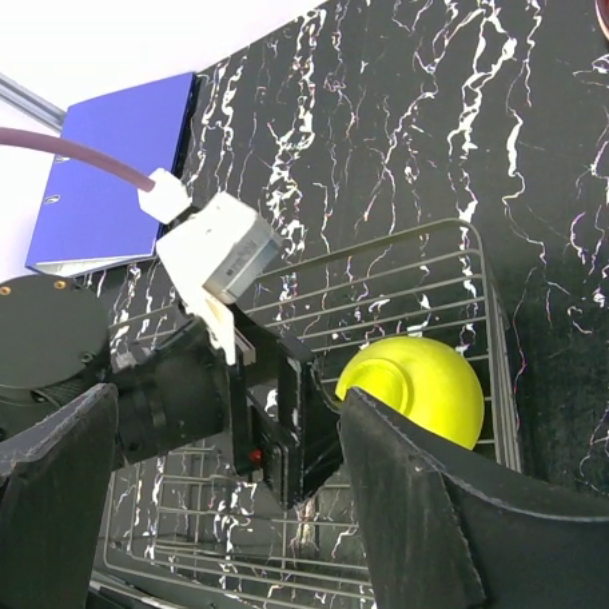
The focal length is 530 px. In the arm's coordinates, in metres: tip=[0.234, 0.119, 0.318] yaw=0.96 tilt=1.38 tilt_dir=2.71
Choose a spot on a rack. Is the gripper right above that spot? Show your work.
Rack: pixel (398, 286)
Going straight down, the gripper lands at: (534, 493)
Offset right in the image ≈ -0.069 m
Offset up in the image ≈ 0.186 m
Image right, in the arm's axes = (cos(yaw), sin(yaw)) = (cos(0.96), sin(0.96)) = (0.574, 0.819)
Image up, in the arm's axes = (-sin(yaw), cos(yaw)) = (-0.819, 0.574)
Move = offset right × image right + offset up × image up = -0.069 × (0.574, 0.819) + 0.186 × (-0.819, 0.574) = (-0.192, 0.050) m
Goal = tip + move = (0.234, 0.119) + (-0.192, 0.050) = (0.042, 0.169) m
Distance to move = √((-0.192)² + 0.050²) = 0.198 m
Lined up (within 0.02 m)? 0.198 ≥ 0.02, so no
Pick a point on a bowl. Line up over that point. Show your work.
Bowl: pixel (425, 387)
Going straight down, the gripper lands at: (534, 493)
Offset right in the image ≈ -0.031 m
Offset up in the image ≈ 0.064 m
Image right, in the arm's axes = (cos(yaw), sin(yaw)) = (cos(0.96), sin(0.96)) = (0.574, 0.819)
Image up, in the arm's axes = (-sin(yaw), cos(yaw)) = (-0.819, 0.574)
Move = offset right × image right + offset up × image up = -0.031 × (0.574, 0.819) + 0.064 × (-0.819, 0.574) = (-0.070, 0.011) m
Goal = tip + move = (0.234, 0.119) + (-0.070, 0.011) = (0.164, 0.130) m
Distance to move = √((-0.070)² + 0.011²) = 0.071 m
Lined up before the move (within 0.02 m)? 0.071 ≥ 0.02, so no
